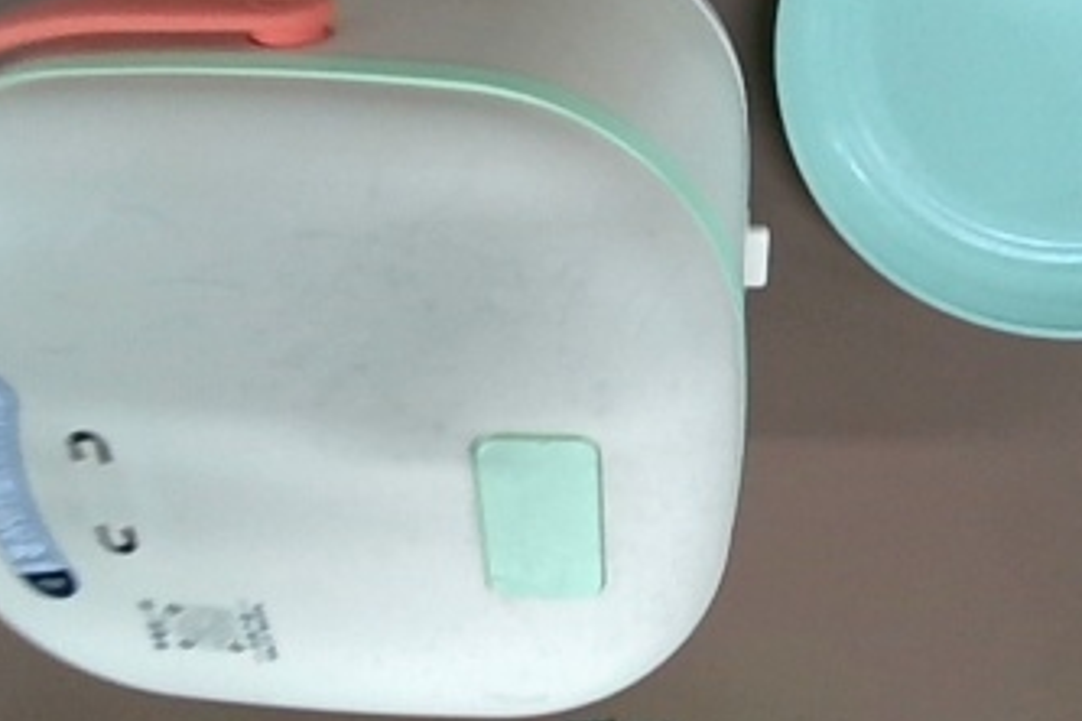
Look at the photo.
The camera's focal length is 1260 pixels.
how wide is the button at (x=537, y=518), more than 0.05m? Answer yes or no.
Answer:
no
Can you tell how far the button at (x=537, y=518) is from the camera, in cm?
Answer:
25.8cm
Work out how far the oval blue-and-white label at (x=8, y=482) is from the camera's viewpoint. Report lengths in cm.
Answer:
26.2cm
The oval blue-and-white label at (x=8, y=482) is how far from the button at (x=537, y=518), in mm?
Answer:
113mm
